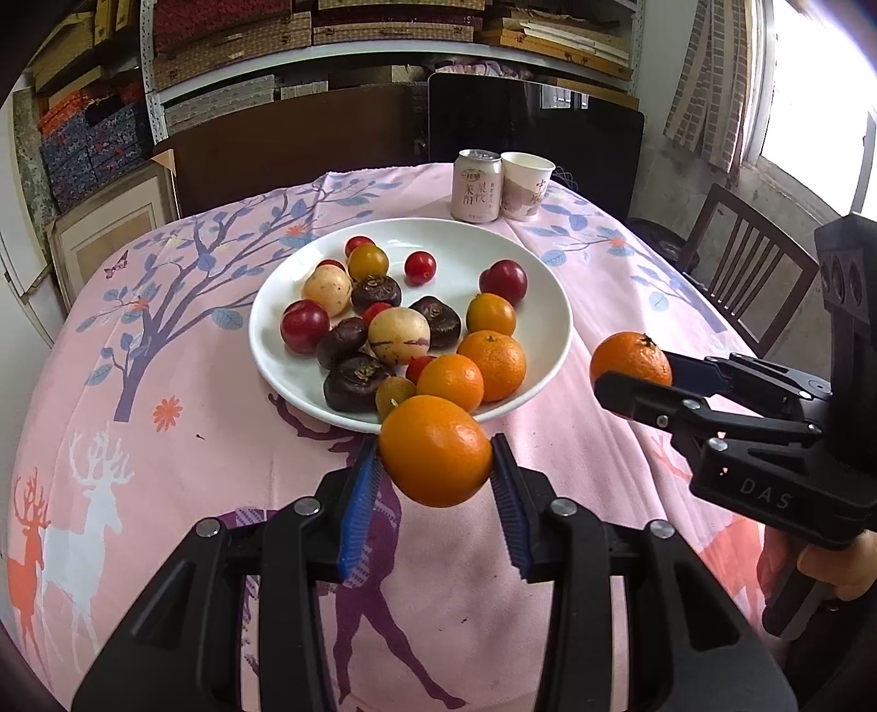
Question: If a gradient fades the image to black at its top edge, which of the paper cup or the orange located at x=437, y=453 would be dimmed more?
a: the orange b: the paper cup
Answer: b: the paper cup

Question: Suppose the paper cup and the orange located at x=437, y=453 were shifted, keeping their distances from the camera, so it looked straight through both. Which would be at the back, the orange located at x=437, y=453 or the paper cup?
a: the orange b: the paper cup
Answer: b: the paper cup

